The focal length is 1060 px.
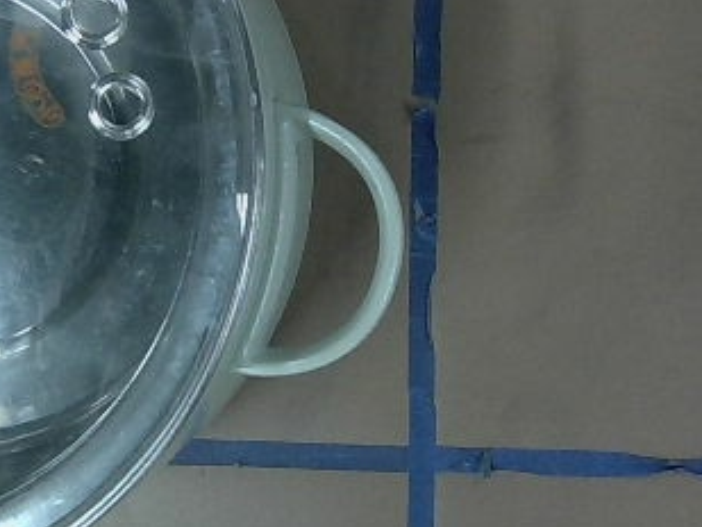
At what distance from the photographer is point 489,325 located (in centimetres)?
39.4

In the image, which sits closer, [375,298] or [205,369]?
[205,369]

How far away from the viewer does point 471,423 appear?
397 millimetres

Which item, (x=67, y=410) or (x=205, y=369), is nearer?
(x=205, y=369)

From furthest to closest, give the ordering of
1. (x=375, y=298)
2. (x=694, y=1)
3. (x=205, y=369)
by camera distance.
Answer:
(x=694, y=1) > (x=375, y=298) > (x=205, y=369)

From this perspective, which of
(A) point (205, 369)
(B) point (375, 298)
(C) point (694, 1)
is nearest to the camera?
(A) point (205, 369)

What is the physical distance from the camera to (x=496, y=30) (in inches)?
15.22

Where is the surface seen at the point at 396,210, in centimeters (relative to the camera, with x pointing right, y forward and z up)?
(1.2, 28.7, 1.4)

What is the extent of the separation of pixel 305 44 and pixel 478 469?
0.558 feet

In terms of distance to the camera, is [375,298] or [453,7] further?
[453,7]

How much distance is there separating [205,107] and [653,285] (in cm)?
19.7

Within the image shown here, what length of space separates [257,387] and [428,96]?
0.126 metres

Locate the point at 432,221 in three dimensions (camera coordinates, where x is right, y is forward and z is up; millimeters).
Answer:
(30, 392, 16)

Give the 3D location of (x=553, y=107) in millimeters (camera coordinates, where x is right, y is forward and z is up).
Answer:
(73, 388, 57)

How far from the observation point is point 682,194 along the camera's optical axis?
38.8 cm

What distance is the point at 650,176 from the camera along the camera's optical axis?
0.388 m

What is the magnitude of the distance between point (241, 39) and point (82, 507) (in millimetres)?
124

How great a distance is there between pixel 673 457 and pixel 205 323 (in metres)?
0.208

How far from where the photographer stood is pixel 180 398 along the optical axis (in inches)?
10.55

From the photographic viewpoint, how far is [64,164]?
0.308 metres

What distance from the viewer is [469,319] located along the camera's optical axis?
39.4 centimetres

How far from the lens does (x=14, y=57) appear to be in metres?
0.307

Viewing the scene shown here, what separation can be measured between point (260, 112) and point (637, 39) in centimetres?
18.2
